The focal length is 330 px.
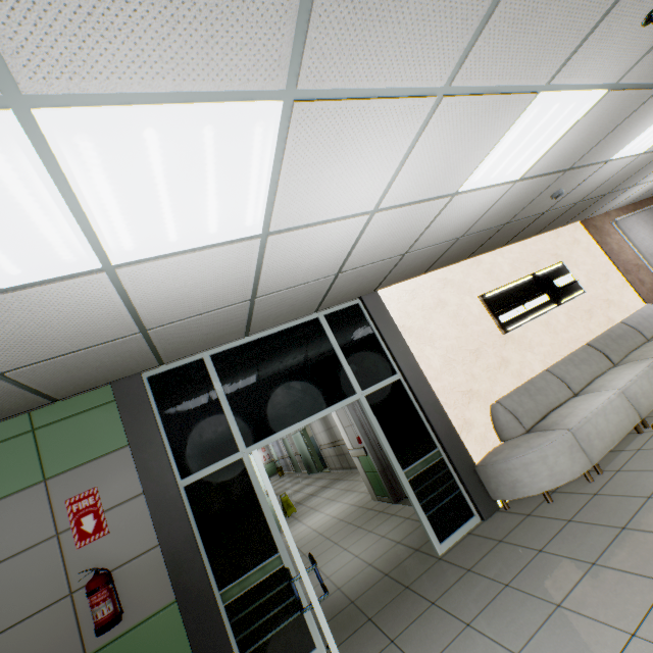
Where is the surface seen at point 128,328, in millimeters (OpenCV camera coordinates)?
(-1615, 12, 2656)

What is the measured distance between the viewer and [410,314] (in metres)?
4.99

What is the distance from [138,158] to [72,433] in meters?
3.08

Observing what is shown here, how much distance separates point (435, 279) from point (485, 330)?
1.15m

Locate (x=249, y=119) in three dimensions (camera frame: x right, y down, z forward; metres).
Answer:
(-0.36, -0.96, 1.51)

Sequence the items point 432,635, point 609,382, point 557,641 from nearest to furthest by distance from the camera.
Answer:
point 557,641 < point 432,635 < point 609,382

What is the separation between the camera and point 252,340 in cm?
420

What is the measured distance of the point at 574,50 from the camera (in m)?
2.13

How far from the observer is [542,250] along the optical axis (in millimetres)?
6562

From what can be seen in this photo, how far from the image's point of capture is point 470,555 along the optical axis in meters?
3.50

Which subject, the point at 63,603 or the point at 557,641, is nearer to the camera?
the point at 557,641

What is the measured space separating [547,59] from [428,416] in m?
3.70

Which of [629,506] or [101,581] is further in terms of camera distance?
[629,506]

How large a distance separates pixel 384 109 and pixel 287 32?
0.74m

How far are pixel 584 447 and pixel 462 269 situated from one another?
312 centimetres

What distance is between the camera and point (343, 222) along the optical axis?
2.72 metres

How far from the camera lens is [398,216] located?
308 centimetres

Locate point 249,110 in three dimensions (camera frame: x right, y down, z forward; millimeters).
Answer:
(-347, -971, 1470)

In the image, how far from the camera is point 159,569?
9.98ft

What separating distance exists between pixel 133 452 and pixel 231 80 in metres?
3.42

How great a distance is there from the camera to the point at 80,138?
1.26m

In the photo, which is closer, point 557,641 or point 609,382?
point 557,641

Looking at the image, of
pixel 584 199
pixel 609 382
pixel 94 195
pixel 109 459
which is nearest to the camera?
pixel 94 195
